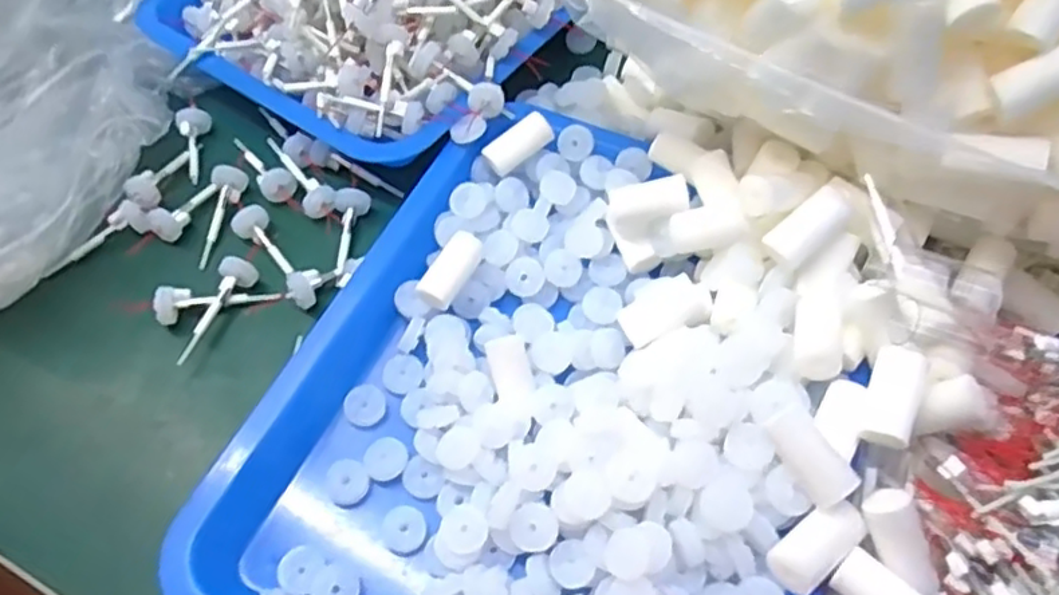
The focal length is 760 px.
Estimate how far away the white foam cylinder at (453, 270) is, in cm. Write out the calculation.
Edges: (475, 236), (426, 302)
True size ≈ 4.4 cm
Size in the image = √((475 − 426)² + (302 − 236)²) = 82 px
Depth = focal length × true size ÷ size in the image = 760 × 4.4 ÷ 82 = 40.8 cm
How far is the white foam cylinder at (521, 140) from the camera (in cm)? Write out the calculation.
Edges: (490, 165), (547, 121)
True size ≈ 4.2 cm
Size in the image = √((547 − 490)² + (165 − 121)²) = 72 px
Depth = focal length × true size ÷ size in the image = 760 × 4.2 ÷ 72 = 44.3 cm
